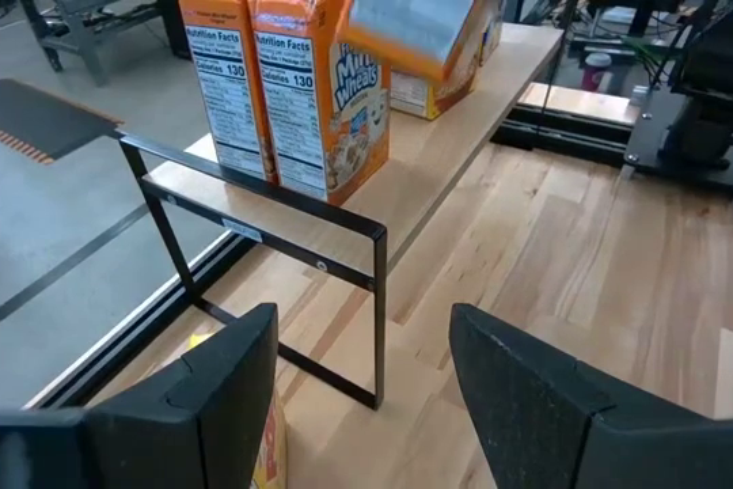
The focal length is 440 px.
To line up sideways with the yellow cereal box seen at (325, 79), should the gripper move to the left or to the right?
Left
Which vertical direction in the image should the gripper move in to avoid contact with the yellow cereal box seen at (325, 79)?
Down
Is the orange box seen at (216, 25) to the left of the robot's fingers? Yes or no?
Yes
